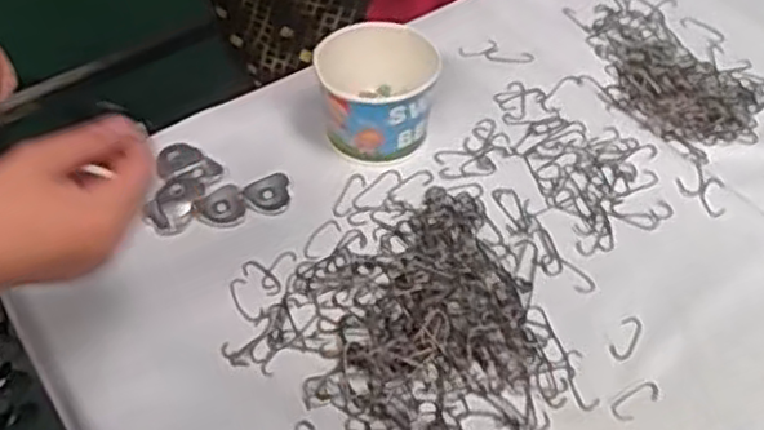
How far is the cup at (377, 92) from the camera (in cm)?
68.4
